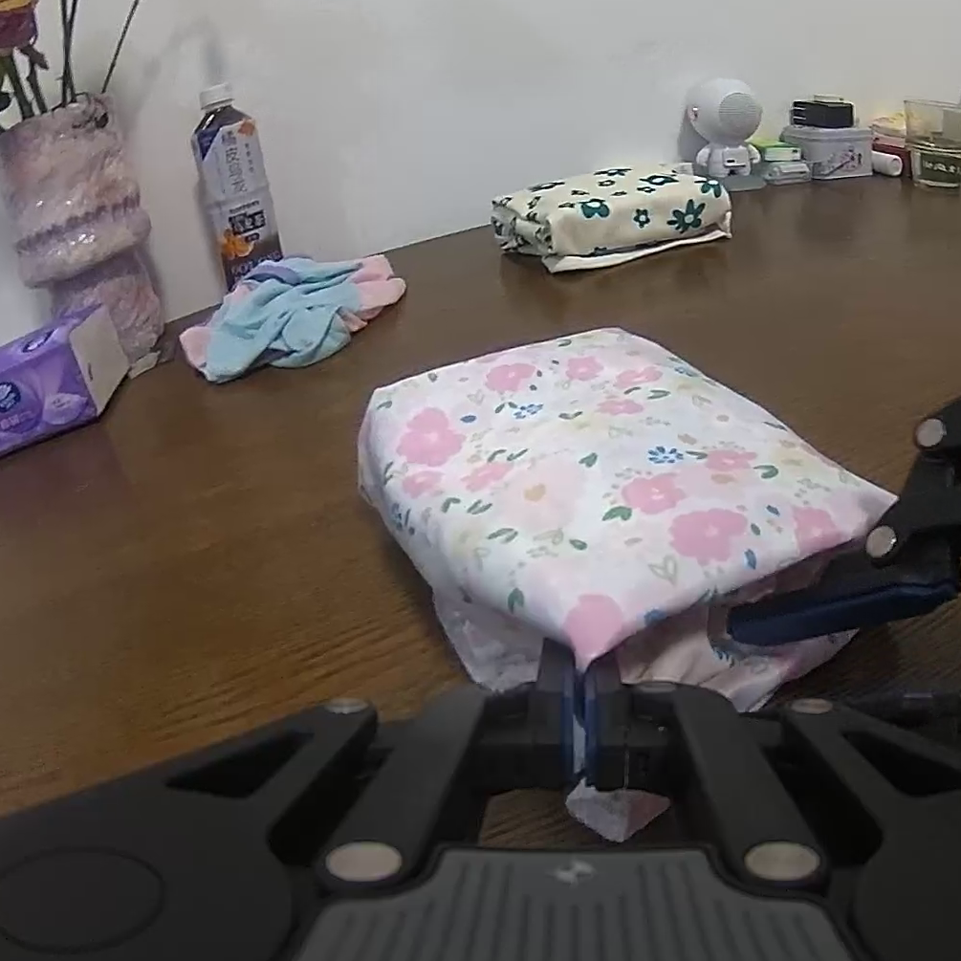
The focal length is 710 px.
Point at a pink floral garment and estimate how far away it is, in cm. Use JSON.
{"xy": [583, 491], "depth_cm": 18.6}
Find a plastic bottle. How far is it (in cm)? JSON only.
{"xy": [228, 150], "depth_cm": 53.6}
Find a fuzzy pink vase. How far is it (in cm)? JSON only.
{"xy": [68, 185], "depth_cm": 44.5}
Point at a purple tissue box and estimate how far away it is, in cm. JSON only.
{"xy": [52, 379], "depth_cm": 40.5}
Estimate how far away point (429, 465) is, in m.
0.218
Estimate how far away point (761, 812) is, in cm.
6.9
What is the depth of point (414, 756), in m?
0.083
